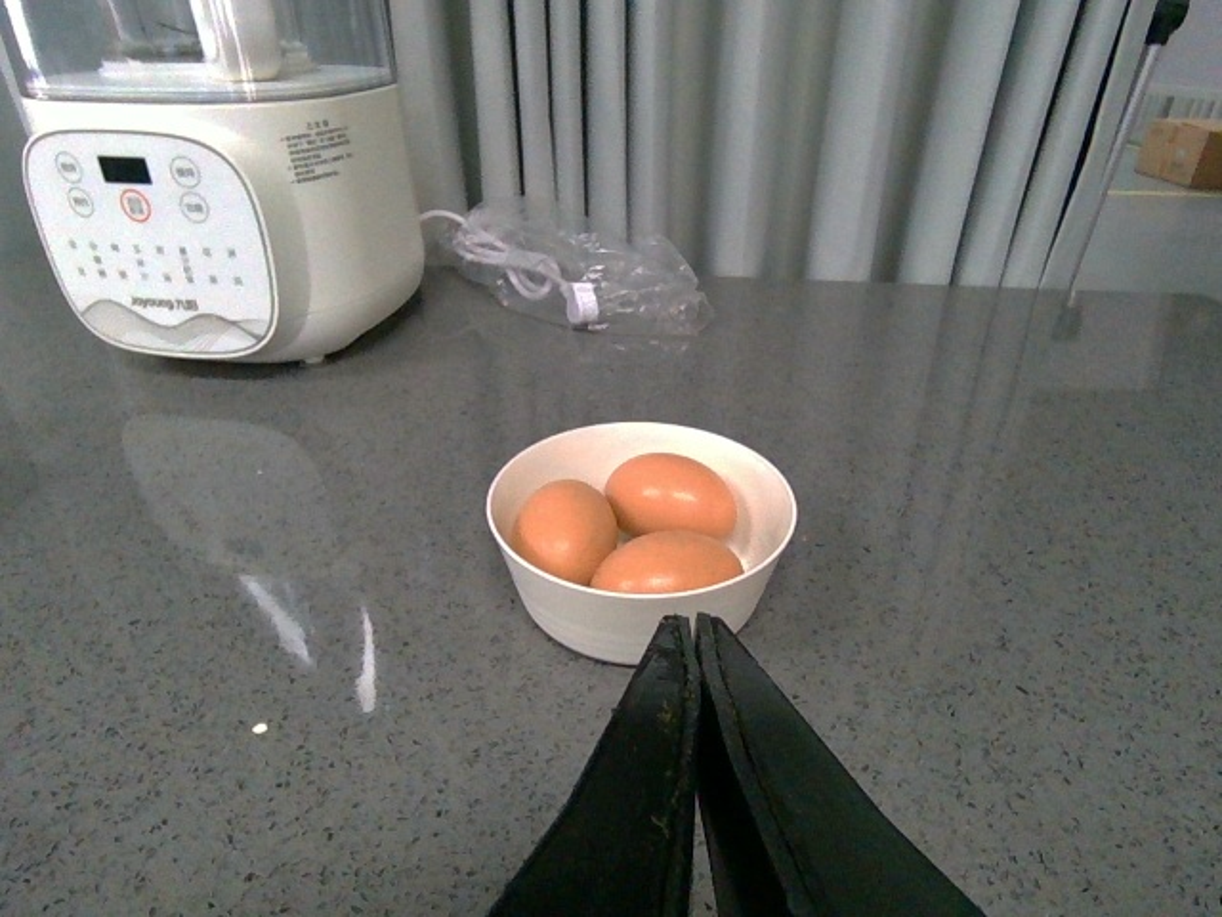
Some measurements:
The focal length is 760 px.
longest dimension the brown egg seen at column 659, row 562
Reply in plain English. In the real world, the longest dimension of the brown egg seen at column 659, row 562 is about 2.0 inches.
